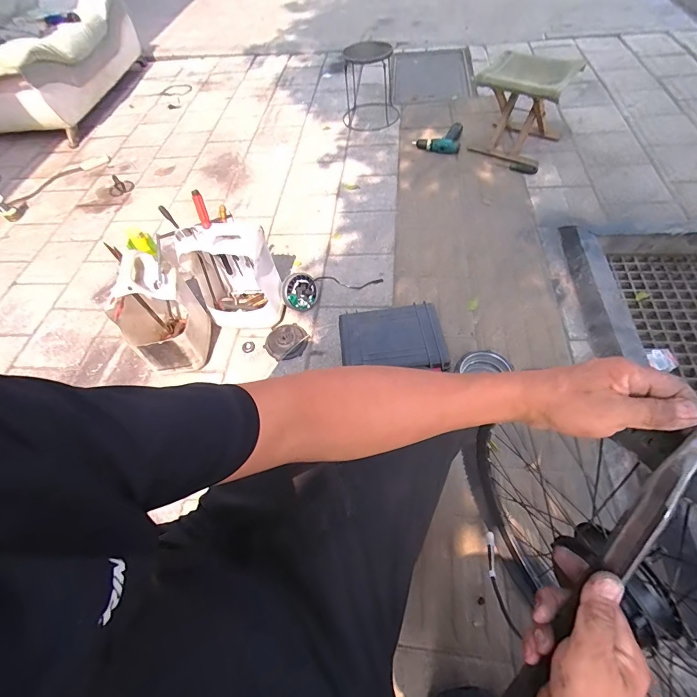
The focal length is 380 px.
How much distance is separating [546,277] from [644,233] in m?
0.33

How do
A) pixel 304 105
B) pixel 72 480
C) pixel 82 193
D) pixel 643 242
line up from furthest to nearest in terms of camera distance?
1. pixel 304 105
2. pixel 82 193
3. pixel 643 242
4. pixel 72 480

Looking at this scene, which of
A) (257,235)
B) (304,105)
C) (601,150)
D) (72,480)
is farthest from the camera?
(304,105)

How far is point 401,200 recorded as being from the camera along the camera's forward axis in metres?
1.47

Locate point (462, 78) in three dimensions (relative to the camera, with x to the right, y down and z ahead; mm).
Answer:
(596, -1416, 1973)

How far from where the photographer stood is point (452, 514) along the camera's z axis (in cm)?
85.7

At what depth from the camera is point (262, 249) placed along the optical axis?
3.425ft

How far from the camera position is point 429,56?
85.53 inches

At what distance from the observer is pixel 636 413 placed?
12.32 inches

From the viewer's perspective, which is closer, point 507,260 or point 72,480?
point 72,480

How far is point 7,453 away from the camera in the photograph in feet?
0.62

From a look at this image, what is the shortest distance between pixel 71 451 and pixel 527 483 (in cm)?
91.6

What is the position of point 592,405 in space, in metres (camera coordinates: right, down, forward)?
(0.209, 0.049, 0.323)

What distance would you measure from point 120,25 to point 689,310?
104.85 inches

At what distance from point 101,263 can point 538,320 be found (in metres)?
1.55

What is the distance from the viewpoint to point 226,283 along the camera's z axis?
122.7cm

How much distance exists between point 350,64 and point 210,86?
94.6 centimetres

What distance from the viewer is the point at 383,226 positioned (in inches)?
55.32

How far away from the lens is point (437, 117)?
1.73 meters

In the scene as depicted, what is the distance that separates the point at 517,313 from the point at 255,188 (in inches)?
46.01

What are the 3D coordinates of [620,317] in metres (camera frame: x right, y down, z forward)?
(0.740, -0.084, 1.026)

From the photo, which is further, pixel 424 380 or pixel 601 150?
pixel 601 150
